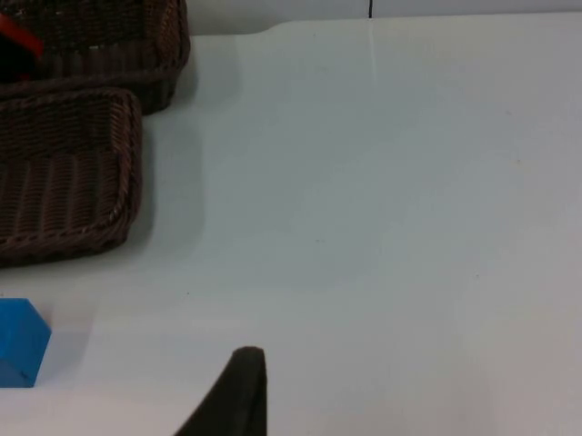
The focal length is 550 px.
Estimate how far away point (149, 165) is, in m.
0.566
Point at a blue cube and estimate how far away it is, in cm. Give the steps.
Pixel: (19, 341)
Edges: (25, 299), (25, 387)
Size in pixels = 387 − 299 = 88 px
Physical size ≈ 6.6 cm
Distance from the camera = focal length × physical size / size in pixels = 550 × 6.6 / 88 = 41.2 cm
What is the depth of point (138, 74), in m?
0.552
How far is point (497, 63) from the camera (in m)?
0.650
